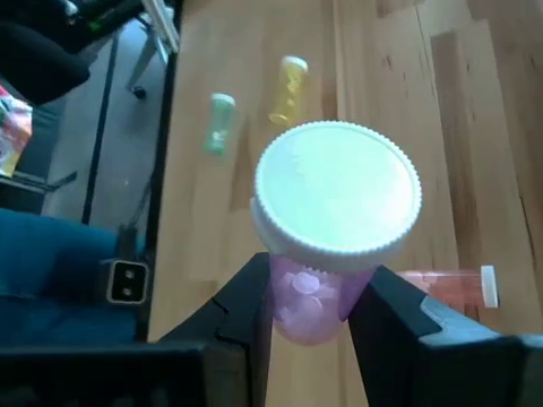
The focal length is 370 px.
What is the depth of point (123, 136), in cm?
197.4
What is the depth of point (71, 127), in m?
2.30
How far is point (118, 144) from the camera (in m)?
1.98
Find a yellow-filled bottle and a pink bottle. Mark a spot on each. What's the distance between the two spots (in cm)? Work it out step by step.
Yellow-filled bottle: pixel (284, 117), depth ~ 37.3 cm
Pink bottle: pixel (337, 199), depth ~ 5.9 cm
Gap across the image ~ 8.8 cm
Depth gap = 37.3 - 5.9 = 31.4 cm
Total distance = sqrt(gap across the image**2 + depth gap**2) = sqrt(8.8**2 + 31.4**2) = 32.6 cm
